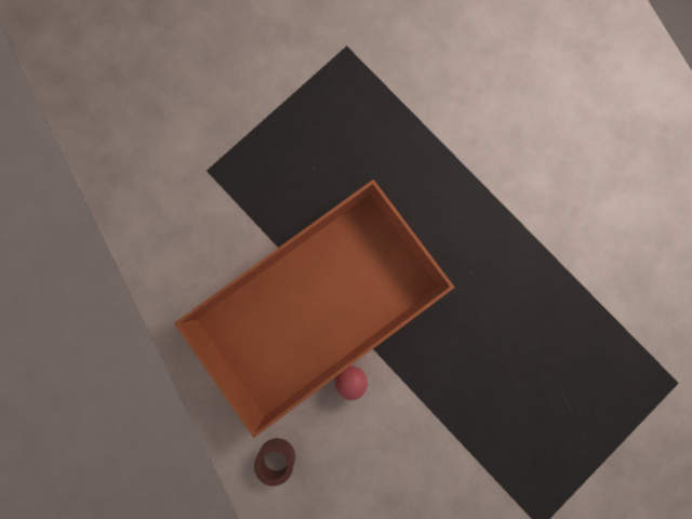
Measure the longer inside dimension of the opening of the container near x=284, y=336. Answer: 28 centimeters.
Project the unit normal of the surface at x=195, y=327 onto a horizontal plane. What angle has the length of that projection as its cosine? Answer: 1°.
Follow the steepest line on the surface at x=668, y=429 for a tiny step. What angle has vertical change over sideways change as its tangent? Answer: 0°.
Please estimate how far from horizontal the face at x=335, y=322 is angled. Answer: 0°.
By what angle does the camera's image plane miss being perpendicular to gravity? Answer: 4°.
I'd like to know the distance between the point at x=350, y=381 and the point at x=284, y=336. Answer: 10 centimeters.
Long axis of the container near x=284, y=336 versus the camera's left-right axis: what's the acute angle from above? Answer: 36°.
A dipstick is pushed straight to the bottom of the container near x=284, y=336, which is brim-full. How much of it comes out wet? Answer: 5 centimeters.
